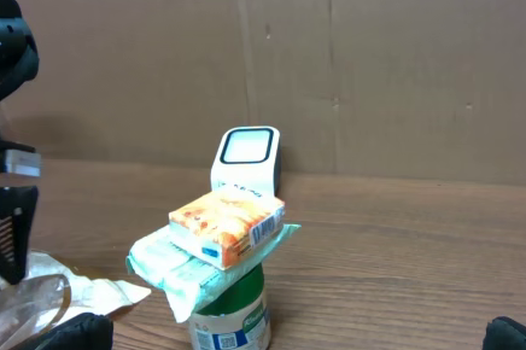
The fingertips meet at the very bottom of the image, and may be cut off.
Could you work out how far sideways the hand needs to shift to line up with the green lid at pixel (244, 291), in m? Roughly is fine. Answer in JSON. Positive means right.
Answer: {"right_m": -0.04}
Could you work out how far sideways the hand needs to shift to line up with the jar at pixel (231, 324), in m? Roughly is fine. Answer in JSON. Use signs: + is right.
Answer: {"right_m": -0.05}
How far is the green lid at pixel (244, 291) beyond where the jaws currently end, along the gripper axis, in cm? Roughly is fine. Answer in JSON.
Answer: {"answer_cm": 16}
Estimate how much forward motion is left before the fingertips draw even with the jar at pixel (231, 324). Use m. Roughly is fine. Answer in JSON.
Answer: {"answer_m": 0.15}
